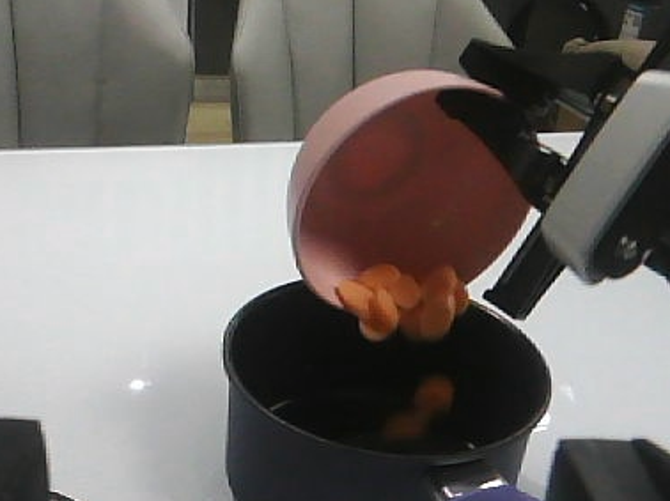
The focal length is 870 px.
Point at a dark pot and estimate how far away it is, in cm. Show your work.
Pixel: (350, 500)
Edges: (228, 416), (522, 454)
Size in the image = sqrt((522 - 228)^2 + (454 - 416)^2) = 296 px
Actual size ≈ 14.3 cm
Distance from the camera = focal length * actual size / size in the image = 870 * 14.3 / 296 = 42.0 cm
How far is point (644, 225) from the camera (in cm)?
29.7
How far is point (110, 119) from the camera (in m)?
1.32
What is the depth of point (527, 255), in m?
0.38
